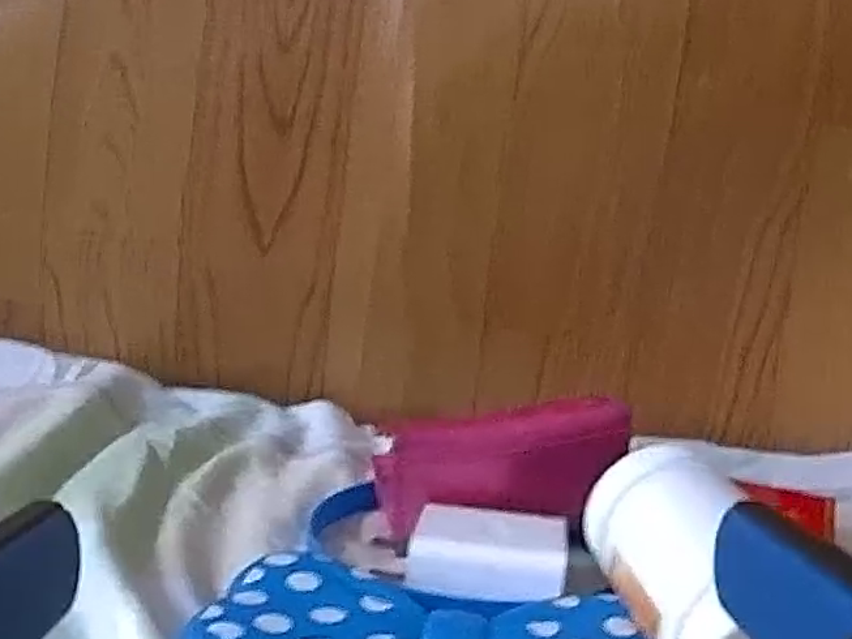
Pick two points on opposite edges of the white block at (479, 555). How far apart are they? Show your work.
True size ≈ 5.5 cm
Edges: (407, 547), (568, 565)
Size in the image = √((568 - 407)² + (565 - 547)²) = 162 px
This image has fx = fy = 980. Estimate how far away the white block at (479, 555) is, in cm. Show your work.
Distance = focal length · true size / size in the image = 980 · 5.5 / 162 = 33.3 cm
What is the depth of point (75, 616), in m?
0.28
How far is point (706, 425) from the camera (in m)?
0.56
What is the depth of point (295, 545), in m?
0.36
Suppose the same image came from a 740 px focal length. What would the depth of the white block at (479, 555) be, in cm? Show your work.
Distance = focal length · true size / size in the image = 740 · 5.5 / 162 = 25.1 cm
